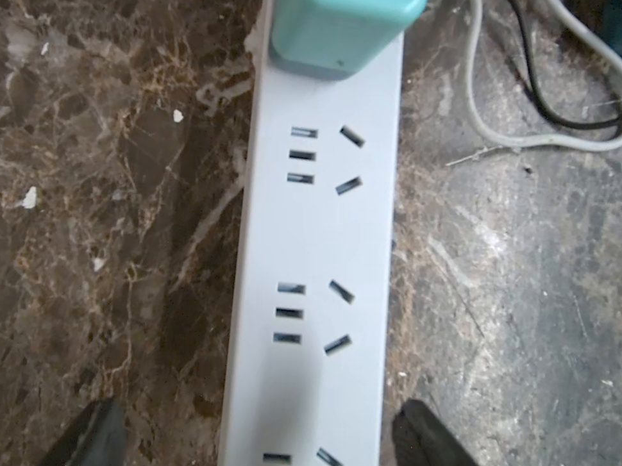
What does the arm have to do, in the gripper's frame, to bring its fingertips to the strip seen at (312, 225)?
Right by 1.6 centimeters, then up by 2.1 centimeters, then forward by 4.1 centimeters.

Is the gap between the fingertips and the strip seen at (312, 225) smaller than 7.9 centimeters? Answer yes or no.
Yes.

